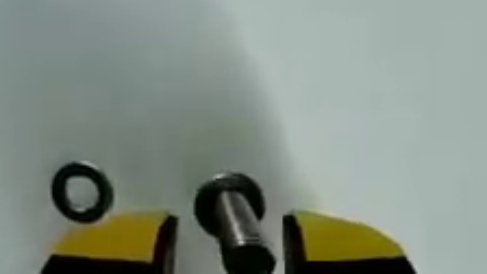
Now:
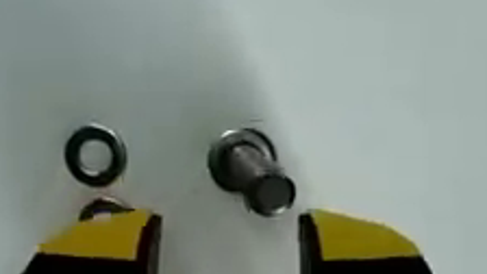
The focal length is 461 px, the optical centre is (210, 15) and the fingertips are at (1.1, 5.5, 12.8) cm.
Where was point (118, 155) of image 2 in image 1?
[105, 192]
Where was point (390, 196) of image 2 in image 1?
[384, 200]
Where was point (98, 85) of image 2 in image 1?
[92, 103]
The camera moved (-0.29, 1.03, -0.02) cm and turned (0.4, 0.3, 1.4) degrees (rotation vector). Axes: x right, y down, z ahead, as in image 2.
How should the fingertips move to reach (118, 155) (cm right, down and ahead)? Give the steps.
Match in image 1: (105, 192)
Lens distortion: too large to triangulate
Depth ≈ 13.6 cm
Right of the camera ≈ -2.9 cm
Down from the camera ≈ 4.3 cm
From the fingertips = (right, down, depth) - fingertips = (-2.9, 4.3, 13.6) - (1.1, 5.5, 12.8) = (-4.0, -1.2, 0.8) cm
Between the fingers? maybe
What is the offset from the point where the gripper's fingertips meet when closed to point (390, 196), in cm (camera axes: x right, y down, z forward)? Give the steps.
Match in image 1: (384, 200)
Lens distortion: too large to triangulate
Depth ≈ 13.6 cm
Right of the camera ≈ 5.9 cm
Down from the camera ≈ 6.0 cm
From the fingertips = (right, down, depth) - fingertips = (5.9, 6.0, 13.6) - (1.1, 5.5, 12.8) = (4.8, 0.5, 0.8) cm
Between the fingers? maybe
